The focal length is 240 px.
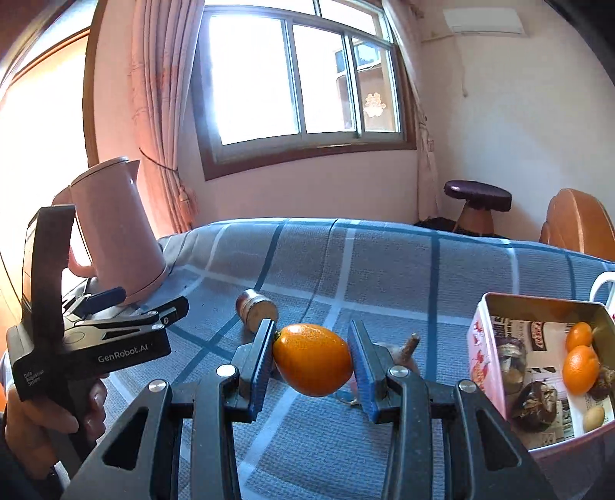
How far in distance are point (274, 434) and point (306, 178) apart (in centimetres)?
134.0

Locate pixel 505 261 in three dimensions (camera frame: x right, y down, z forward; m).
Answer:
(0.226, -0.004, 0.204)

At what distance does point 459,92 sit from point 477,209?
120.7 centimetres

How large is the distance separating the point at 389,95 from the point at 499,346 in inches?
87.59

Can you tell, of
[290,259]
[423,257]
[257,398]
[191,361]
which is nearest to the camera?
[257,398]

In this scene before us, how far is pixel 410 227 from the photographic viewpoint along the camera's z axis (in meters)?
0.28

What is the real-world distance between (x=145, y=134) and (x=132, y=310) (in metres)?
0.82

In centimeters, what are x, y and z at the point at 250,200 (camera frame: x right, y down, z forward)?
(-30.8, -33.1, 116.7)

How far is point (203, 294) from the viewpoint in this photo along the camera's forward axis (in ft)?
0.99

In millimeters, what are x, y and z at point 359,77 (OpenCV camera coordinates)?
(381, -1449, 1377)

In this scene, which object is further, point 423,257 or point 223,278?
point 223,278

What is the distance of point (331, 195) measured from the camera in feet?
4.83

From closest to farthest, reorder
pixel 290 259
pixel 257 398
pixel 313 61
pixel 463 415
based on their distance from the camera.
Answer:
1. pixel 463 415
2. pixel 257 398
3. pixel 290 259
4. pixel 313 61

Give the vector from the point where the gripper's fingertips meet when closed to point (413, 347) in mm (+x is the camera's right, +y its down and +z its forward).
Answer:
(65, 17, 6)

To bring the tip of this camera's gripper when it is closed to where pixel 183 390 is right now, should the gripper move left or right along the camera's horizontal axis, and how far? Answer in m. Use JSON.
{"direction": "left", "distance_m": 0.048}

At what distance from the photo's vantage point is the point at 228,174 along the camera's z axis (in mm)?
1045

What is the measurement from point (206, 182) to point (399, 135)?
65.99 inches

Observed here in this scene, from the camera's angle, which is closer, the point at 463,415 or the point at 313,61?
the point at 463,415

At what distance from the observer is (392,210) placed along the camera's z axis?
1.90 meters

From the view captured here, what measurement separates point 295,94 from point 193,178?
783mm

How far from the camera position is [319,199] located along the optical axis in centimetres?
142.7

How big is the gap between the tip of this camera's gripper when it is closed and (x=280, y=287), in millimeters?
163

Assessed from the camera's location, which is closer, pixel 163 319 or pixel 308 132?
pixel 163 319

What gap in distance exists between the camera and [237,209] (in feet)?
3.75

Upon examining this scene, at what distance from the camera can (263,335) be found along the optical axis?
104 mm

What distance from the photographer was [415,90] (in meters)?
1.51

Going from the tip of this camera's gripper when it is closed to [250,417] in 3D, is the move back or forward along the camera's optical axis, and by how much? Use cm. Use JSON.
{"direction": "back", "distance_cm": 6.4}
